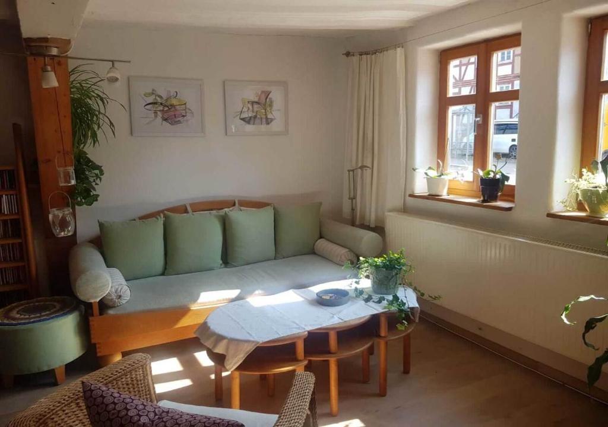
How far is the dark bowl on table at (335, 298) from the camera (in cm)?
298.2
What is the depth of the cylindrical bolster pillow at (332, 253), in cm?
419.5
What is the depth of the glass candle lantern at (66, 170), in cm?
317.0
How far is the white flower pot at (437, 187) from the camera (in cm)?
403.9
